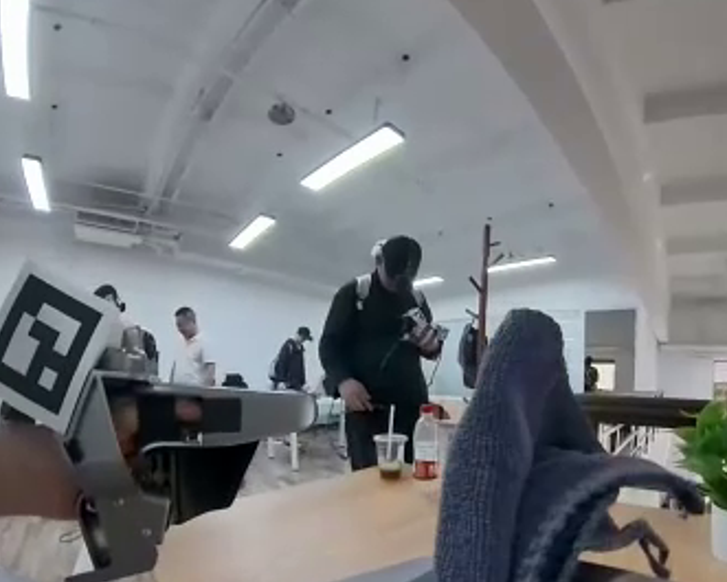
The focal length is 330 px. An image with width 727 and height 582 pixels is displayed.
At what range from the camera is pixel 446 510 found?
0.067m

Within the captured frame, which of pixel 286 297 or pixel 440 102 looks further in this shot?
pixel 286 297

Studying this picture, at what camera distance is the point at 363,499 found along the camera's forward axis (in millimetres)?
682

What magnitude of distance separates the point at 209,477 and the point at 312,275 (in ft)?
20.041

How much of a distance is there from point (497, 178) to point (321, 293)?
3.572m

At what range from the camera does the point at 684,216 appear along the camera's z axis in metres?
3.205

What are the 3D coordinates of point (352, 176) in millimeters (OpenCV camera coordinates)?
(-176, -1441, 4503)

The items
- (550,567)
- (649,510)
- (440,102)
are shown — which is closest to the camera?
(550,567)

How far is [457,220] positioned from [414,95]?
94.29 inches

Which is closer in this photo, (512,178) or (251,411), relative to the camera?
(251,411)

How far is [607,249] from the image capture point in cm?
434.1

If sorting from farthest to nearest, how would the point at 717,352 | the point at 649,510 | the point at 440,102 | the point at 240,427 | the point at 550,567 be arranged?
the point at 717,352
the point at 440,102
the point at 649,510
the point at 240,427
the point at 550,567

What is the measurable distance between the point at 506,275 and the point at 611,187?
4.277 m

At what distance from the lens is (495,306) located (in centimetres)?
564.7

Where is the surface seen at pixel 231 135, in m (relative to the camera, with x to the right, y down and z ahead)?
(-1.483, -1.711, 3.863)

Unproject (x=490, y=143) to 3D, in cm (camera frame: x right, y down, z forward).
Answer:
(126.8, -167.8, 354.3)

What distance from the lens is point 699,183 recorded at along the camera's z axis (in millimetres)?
2795

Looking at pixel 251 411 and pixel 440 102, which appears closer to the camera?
pixel 251 411

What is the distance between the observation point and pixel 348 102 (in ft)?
10.891

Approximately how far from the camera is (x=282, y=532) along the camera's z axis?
1.724 feet

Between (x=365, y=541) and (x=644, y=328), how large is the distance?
5.414 m

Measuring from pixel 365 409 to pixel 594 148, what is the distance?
1.568m

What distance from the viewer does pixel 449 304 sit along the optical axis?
5784mm
